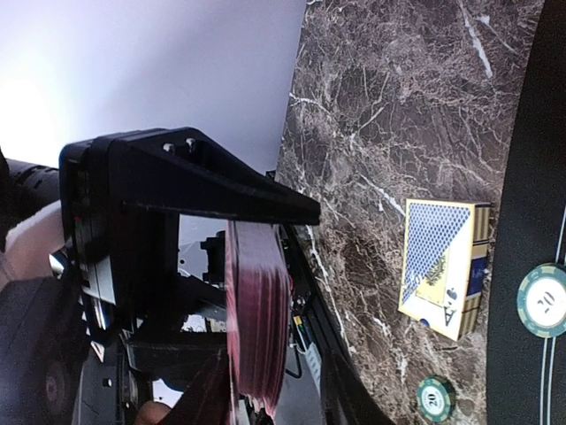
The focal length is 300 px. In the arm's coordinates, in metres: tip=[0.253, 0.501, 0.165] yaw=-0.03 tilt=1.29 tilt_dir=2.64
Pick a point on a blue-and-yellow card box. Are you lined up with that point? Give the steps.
Blue-and-yellow card box: pixel (447, 234)
Spot straight below the gripper: (275, 366)
Gap right in the picture ≈ -0.044 m (as if seen from straight overhead; perspective puts the point's pixel right of the landing spot)
Gap up in the picture ≈ 0.038 m
Picture right, in the arm's axes = (cos(yaw), sin(yaw)) = (cos(-0.03), sin(-0.03)) = (1.000, -0.030)
Picture up, in the arm's axes = (-sin(yaw), cos(yaw)) = (0.030, 1.000)
Move = gap right · picture right + gap up · picture up = -0.044 · (1.000, -0.030) + 0.038 · (0.030, 1.000) = (-0.043, 0.039) m
Target = tip + move = (0.253, 0.501) + (-0.043, 0.039) = (0.210, 0.540) m
Distance to move = √((-0.043)² + 0.039²) = 0.058 m
Lined up (within 0.02 m)? 0.058 ≥ 0.02, so no
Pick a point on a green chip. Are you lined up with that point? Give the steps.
Green chip: pixel (435, 394)
Spot straight below the gripper: (275, 366)
Gap right in the picture ≈ -0.051 m (as if seen from straight overhead; perspective puts the point's pixel right of the landing spot)
Gap up in the picture ≈ -0.092 m
Picture right, in the arm's axes = (cos(yaw), sin(yaw)) = (cos(-0.03), sin(-0.03)) = (1.000, -0.030)
Picture up, in the arm's axes = (-sin(yaw), cos(yaw)) = (0.030, 1.000)
Move = gap right · picture right + gap up · picture up = -0.051 · (1.000, -0.030) + (-0.092) · (0.030, 1.000) = (-0.054, -0.090) m
Target = tip + move = (0.253, 0.501) + (-0.054, -0.090) = (0.199, 0.411) m
Distance to move = √((-0.054)² + (-0.090)²) = 0.105 m
Lined up (within 0.02 m)? 0.105 ≥ 0.02, so no
